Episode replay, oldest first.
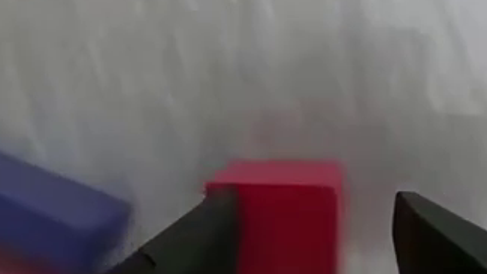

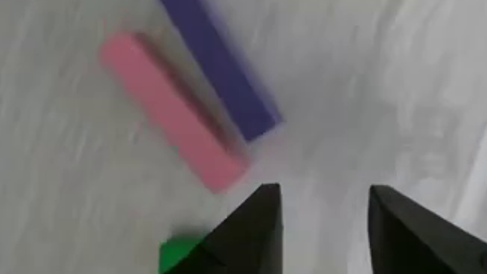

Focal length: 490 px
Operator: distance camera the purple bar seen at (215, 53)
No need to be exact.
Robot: 8 inches
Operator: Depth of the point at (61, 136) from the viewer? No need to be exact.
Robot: 9 inches
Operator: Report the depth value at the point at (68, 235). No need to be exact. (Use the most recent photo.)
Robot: 9 inches
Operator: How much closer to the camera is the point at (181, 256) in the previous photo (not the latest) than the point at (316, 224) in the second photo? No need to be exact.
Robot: 6 inches
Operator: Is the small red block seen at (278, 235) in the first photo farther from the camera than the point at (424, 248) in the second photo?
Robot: Yes
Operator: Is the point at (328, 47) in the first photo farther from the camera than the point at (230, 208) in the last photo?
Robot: No
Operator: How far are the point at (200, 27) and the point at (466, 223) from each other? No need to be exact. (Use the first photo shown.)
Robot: 3 inches
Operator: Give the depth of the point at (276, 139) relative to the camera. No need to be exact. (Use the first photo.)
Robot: 5 inches
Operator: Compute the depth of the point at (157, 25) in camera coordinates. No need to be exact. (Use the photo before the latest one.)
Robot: 6 inches
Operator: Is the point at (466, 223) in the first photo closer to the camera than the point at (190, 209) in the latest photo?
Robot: Yes
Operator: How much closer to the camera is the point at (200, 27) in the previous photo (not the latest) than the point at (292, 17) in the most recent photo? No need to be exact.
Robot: 3 inches
